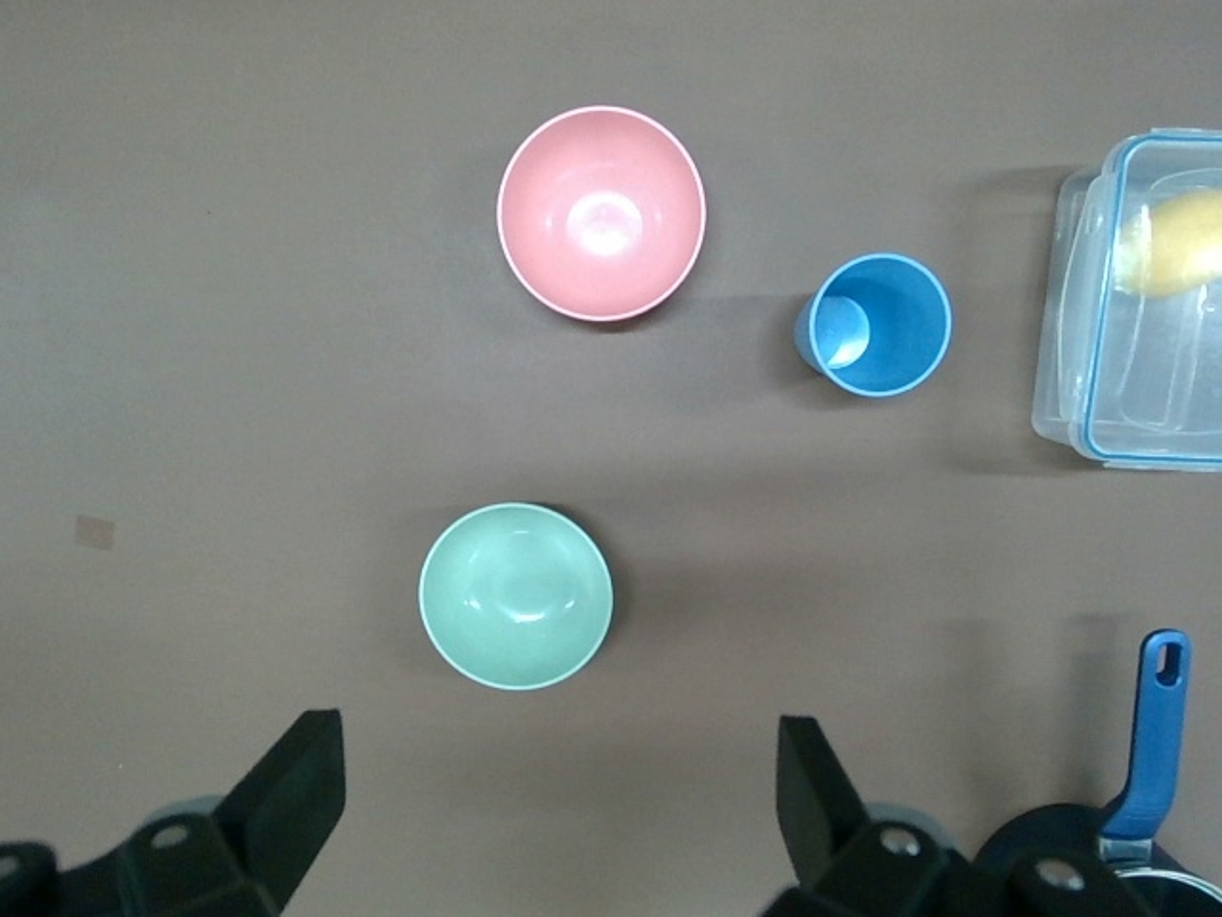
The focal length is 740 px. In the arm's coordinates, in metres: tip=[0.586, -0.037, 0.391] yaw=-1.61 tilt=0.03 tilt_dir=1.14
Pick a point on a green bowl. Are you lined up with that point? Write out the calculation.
Green bowl: at (516, 583)
Where the gripper would land: (611, 485)
Offset right in the image ≈ -0.073 m
Offset up in the image ≈ -0.074 m
Image right, in the arm's axes = (cos(yaw), sin(yaw)) = (cos(-1.61), sin(-1.61)) = (-0.039, -0.999)
Image up, in the arm's axes = (-sin(yaw), cos(yaw)) = (0.999, -0.039)
Move = offset right * image right + offset up * image up = -0.073 * (-0.039, -0.999) + (-0.074) * (0.999, -0.039) = (-0.071, 0.076) m
Target = tip + move = (0.586, -0.037) + (-0.071, 0.076) = (0.515, 0.039) m
Length of the move = sqrt((-0.071)^2 + 0.076^2) = 0.104 m
Lined up (within 0.02 m)? 0.104 >= 0.02, so no
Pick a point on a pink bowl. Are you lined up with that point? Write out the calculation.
Pink bowl: at (600, 205)
Where the gripper would land: (611, 485)
Offset right in the image ≈ -0.004 m
Offset up in the image ≈ 0.201 m
Image right, in the arm's axes = (cos(yaw), sin(yaw)) = (cos(-1.61), sin(-1.61)) = (-0.039, -0.999)
Image up, in the arm's axes = (-sin(yaw), cos(yaw)) = (0.999, -0.039)
Move = offset right * image right + offset up * image up = -0.004 * (-0.039, -0.999) + 0.201 * (0.999, -0.039) = (0.201, -0.004) m
Target = tip + move = (0.586, -0.037) + (0.201, -0.004) = (0.787, -0.041) m
Length of the move = sqrt(0.201^2 + (-0.004)^2) = 0.201 m
Lined up (within 0.02 m)? 0.201 >= 0.02, so no
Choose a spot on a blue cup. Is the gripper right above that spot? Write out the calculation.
Blue cup: at (871, 329)
Where the gripper would land: (611, 485)
Offset right in the image ≈ 0.189 m
Offset up in the image ≈ 0.112 m
Image right, in the arm's axes = (cos(yaw), sin(yaw)) = (cos(-1.61), sin(-1.61)) = (-0.039, -0.999)
Image up, in the arm's axes = (-sin(yaw), cos(yaw)) = (0.999, -0.039)
Move = offset right * image right + offset up * image up = 0.189 * (-0.039, -0.999) + 0.112 * (0.999, -0.039) = (0.105, -0.193) m
Target = tip + move = (0.586, -0.037) + (0.105, -0.193) = (0.691, -0.230) m
Length of the move = sqrt(0.105^2 + (-0.193)^2) = 0.220 m
Lined up (within 0.02 m)? 0.220 >= 0.02, so no
